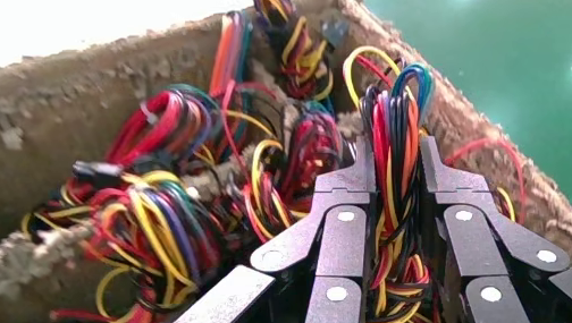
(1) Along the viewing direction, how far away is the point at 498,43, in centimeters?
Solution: 183.2 centimeters
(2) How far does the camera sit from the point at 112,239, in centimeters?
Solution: 22.3 centimeters
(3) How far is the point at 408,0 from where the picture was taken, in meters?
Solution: 2.025 meters
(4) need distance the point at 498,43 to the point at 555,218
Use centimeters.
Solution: 181.2 centimeters
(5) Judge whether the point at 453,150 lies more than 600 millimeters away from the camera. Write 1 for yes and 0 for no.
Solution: 0
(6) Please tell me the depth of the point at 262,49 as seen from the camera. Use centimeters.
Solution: 32.7 centimeters
